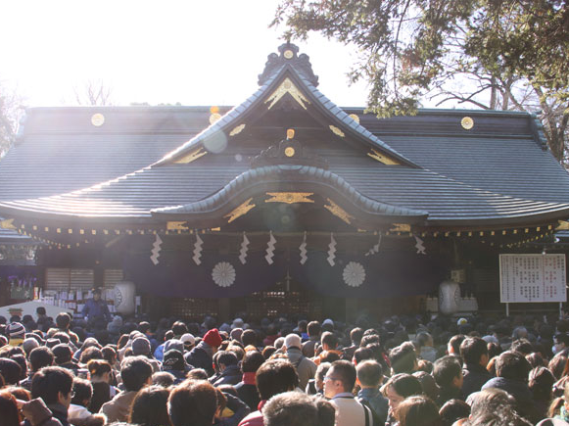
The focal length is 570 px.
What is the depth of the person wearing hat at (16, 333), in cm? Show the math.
Edge pixels: (15, 321), (15, 346)
True size ≈ 31.7 cm
Size in the image = 346 - 321 = 25 px
Depth = focal length · true size / size in the image = 570 · 31.7 / 25 = 722.8 cm
